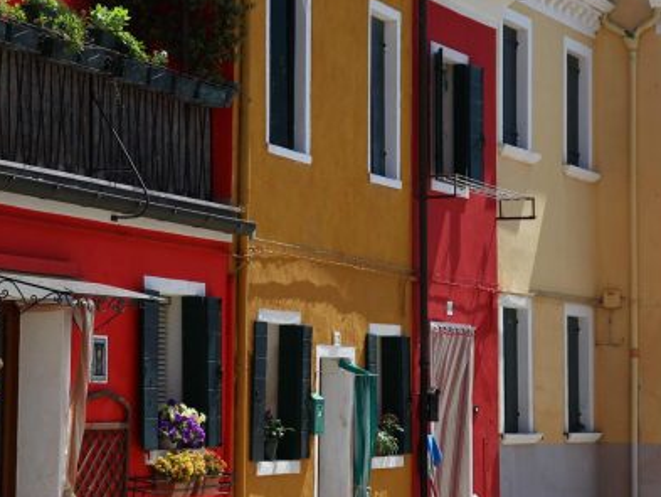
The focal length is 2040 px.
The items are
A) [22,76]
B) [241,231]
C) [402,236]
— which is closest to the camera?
[22,76]

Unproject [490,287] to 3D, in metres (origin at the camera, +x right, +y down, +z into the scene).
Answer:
(1.78, 0.43, 22.65)

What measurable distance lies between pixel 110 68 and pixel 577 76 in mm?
11439

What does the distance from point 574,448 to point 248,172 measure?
29.5 feet

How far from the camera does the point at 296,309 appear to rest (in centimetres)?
1823

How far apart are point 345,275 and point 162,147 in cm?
354

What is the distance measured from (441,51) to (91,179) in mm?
7072

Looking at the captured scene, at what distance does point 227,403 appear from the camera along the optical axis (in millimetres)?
16930

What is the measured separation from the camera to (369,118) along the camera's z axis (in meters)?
19.7

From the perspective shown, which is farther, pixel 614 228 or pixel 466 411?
pixel 614 228

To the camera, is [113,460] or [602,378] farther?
[602,378]

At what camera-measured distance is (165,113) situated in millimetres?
16212

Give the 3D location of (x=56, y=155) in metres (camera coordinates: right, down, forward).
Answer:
(-1.98, -0.67, 14.74)

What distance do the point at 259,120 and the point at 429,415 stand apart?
4.39m

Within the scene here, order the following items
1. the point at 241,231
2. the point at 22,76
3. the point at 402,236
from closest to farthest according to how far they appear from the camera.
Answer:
the point at 22,76
the point at 241,231
the point at 402,236

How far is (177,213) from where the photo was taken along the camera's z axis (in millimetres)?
15868

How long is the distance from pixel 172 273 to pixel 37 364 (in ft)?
6.28

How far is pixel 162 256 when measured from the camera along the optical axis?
52.6 feet

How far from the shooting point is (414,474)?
20474mm

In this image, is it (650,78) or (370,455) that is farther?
(650,78)

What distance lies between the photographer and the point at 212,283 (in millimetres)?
16794

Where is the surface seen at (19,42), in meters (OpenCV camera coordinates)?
(-2.13, -1.41, 14.01)

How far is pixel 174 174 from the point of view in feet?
53.6
